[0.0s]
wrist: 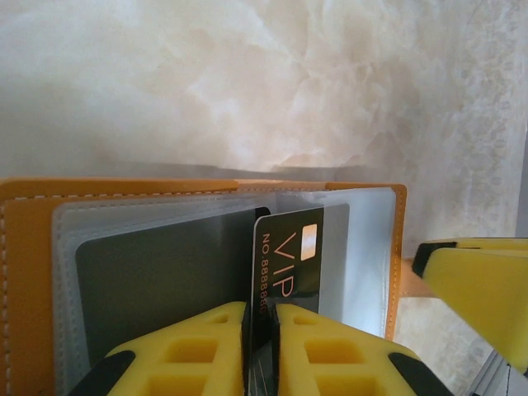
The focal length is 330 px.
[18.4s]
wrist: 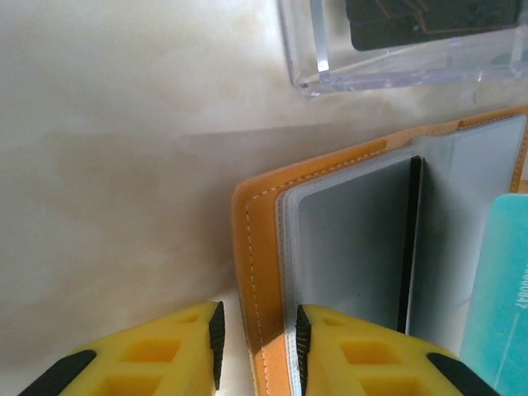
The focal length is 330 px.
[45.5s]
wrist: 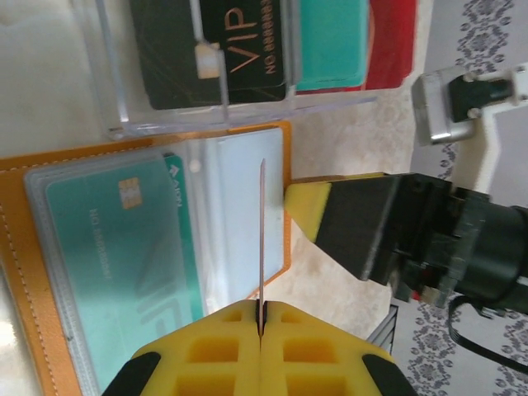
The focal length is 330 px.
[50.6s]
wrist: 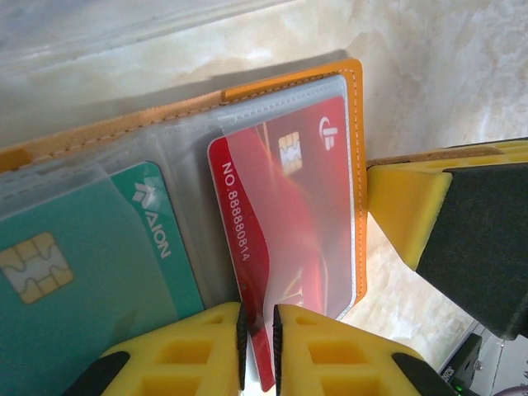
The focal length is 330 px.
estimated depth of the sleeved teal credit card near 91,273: 6 centimetres
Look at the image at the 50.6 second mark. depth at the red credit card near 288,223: 10 centimetres
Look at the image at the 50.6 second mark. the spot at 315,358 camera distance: 7 centimetres
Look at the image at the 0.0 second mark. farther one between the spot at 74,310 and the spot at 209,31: the spot at 209,31
